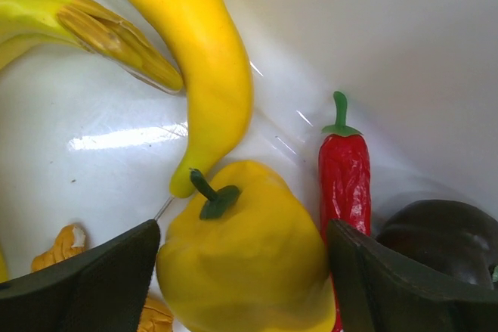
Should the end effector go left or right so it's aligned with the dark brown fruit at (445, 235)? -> Right
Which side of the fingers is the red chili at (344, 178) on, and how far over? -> 4.9 centimetres to the right
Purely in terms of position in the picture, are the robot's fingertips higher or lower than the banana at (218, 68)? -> Lower
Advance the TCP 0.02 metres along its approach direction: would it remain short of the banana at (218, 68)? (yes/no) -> Yes
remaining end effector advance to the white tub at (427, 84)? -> 8.0 centimetres
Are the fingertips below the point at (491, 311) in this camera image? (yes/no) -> No
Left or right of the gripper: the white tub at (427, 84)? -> Right
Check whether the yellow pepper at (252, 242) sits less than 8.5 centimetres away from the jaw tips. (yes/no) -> Yes
